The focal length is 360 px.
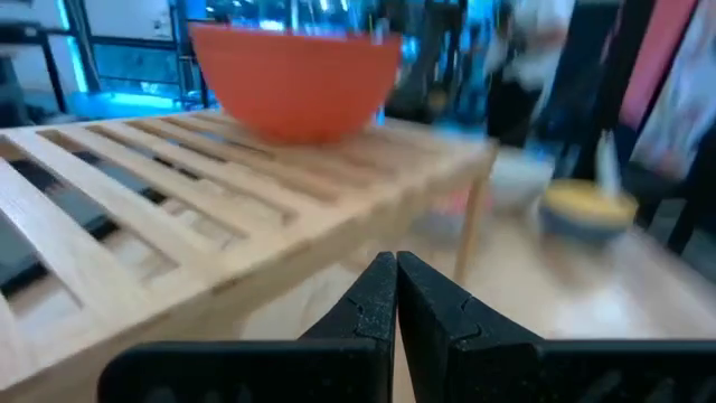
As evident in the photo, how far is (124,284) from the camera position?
0.11m

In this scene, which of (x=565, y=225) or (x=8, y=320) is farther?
(x=565, y=225)

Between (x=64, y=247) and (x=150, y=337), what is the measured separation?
0.173 feet

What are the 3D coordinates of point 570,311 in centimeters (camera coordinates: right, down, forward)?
(22.4, 11.4, 38.5)

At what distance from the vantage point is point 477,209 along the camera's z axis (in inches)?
12.77

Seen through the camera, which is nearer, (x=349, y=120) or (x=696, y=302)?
(x=349, y=120)

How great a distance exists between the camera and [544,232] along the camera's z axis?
0.56 m

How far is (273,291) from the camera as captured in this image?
13.5cm

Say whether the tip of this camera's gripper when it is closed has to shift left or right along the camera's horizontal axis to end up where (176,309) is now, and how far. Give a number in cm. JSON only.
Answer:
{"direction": "left", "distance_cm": 6.3}

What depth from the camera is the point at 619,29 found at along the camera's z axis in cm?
62.6

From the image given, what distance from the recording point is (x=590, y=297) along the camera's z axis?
41.1 cm

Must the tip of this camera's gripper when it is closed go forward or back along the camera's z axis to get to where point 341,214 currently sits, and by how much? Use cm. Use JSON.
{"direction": "forward", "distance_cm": 5.2}

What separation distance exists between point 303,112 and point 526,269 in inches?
14.29

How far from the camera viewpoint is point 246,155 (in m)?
0.22

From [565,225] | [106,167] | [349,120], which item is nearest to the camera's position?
[106,167]

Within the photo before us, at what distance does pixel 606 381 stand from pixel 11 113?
153.36 inches

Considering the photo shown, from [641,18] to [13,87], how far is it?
4.01 m

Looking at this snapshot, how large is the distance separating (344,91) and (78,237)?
0.524ft

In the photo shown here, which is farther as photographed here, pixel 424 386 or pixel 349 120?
pixel 349 120

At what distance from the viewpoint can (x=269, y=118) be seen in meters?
0.24

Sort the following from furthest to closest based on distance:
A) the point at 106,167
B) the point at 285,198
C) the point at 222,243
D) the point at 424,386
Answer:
1. the point at 106,167
2. the point at 285,198
3. the point at 222,243
4. the point at 424,386

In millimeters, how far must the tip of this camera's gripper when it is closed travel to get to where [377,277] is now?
25

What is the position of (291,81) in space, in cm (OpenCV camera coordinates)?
(-4.2, -7.4, 21.6)

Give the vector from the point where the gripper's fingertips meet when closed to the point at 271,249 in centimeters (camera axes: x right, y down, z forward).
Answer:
(-4.3, -0.3, 2.3)

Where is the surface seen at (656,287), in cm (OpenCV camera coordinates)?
(36.2, 10.1, 44.0)

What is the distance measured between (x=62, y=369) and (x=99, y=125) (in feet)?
0.76

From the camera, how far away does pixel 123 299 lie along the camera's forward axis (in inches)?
4.01
